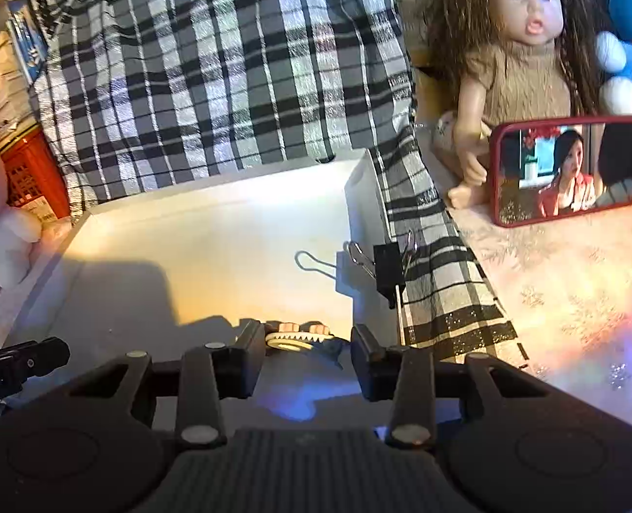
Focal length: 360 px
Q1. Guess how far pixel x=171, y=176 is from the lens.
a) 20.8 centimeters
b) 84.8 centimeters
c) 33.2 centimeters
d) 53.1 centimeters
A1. c

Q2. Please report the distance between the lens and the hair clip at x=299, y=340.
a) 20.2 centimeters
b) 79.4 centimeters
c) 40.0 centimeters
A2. a

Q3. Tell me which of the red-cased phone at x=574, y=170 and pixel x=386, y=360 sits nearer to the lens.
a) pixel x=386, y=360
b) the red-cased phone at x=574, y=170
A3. a

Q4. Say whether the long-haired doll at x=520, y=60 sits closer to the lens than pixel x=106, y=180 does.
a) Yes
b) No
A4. a

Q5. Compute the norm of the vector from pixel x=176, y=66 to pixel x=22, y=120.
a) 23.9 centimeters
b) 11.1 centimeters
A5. a

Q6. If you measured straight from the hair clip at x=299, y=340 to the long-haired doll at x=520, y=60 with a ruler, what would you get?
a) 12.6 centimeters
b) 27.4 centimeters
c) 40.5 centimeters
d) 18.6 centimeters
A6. b

